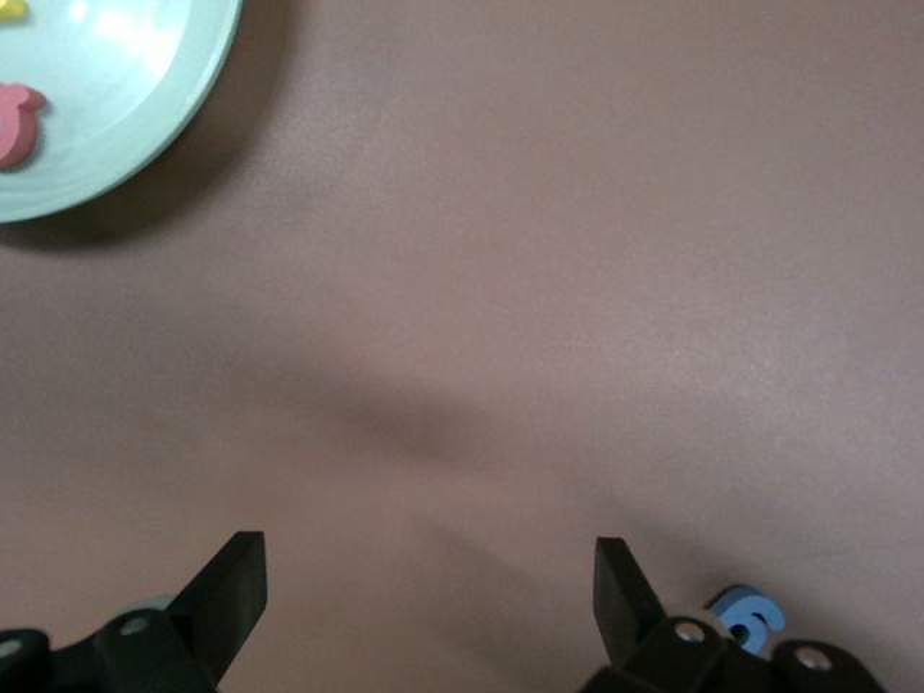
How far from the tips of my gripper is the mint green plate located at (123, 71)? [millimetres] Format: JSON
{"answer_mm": 207}

